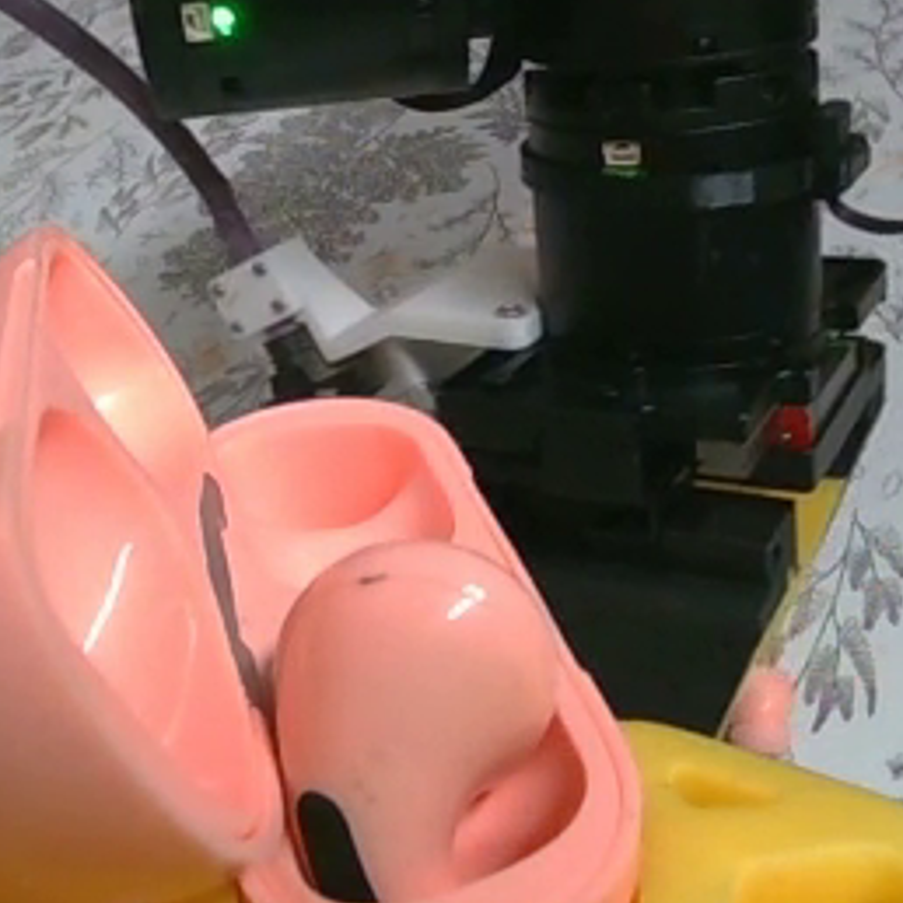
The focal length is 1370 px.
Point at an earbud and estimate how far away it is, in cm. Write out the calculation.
Position in the image: (418, 659)
Edges: (274, 722), (551, 722)
Apparent span = 551 - 274 = 277 px
Real span ≈ 1.4 cm
Depth = focal length × real span / apparent span = 1370 × 1.4 / 277 = 6.9 cm
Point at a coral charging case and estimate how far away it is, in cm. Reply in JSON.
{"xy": [61, 729], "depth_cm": 5.4}
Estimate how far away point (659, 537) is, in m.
0.253
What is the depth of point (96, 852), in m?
0.058
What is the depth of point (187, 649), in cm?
7.1
